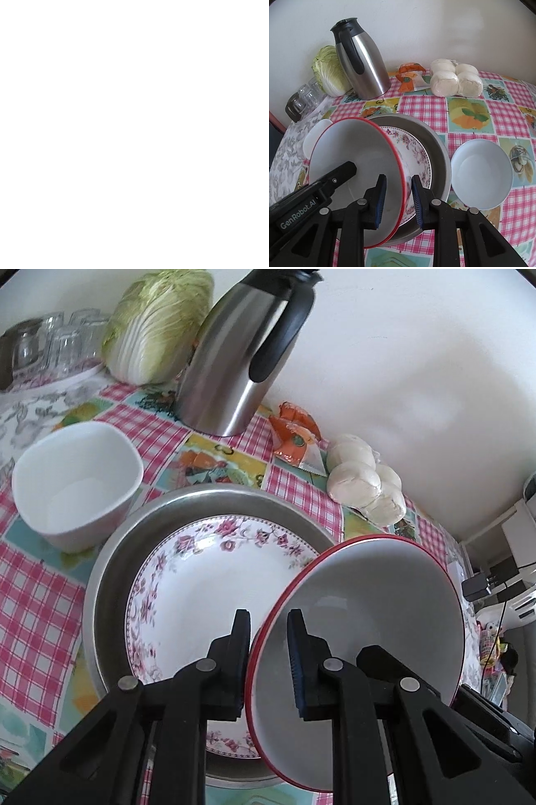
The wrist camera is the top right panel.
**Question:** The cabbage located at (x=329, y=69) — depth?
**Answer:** 0.333 meters or so.

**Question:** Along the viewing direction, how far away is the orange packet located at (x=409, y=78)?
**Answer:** Close to 0.343 meters.

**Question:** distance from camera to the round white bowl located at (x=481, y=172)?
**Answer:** 0.180 meters from the camera.

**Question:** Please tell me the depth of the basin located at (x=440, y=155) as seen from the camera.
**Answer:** 0.183 meters or so.

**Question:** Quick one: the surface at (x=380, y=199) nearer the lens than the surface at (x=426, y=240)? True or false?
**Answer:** True

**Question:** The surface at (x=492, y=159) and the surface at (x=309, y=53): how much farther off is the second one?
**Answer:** 0.229 meters more distance.

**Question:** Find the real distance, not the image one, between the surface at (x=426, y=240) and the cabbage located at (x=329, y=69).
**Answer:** Approximately 0.523 meters.

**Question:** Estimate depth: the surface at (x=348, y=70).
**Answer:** 0.317 meters, roughly.

